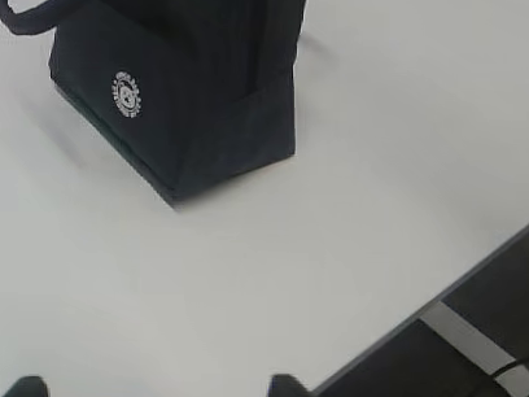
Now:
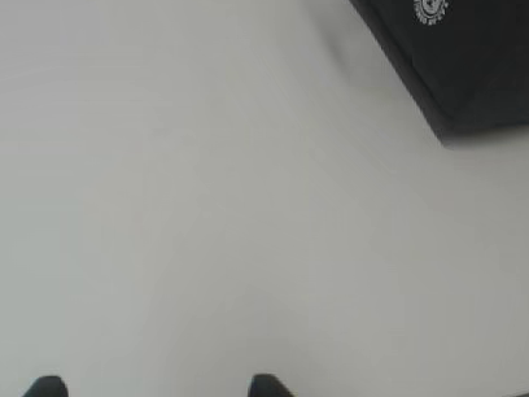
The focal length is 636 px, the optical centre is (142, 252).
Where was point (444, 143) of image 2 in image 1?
[172, 206]
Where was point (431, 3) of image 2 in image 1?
[127, 99]
